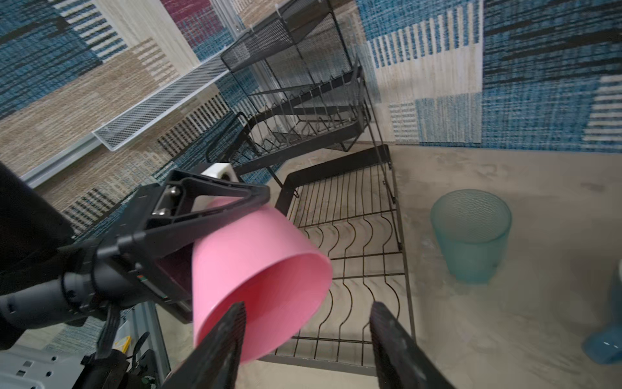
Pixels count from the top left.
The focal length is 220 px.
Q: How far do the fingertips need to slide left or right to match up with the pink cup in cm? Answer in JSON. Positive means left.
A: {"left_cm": 2.7}
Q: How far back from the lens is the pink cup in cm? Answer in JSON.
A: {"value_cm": 11.5}
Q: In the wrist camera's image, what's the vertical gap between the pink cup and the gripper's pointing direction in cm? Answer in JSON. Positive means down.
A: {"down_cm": -0.5}
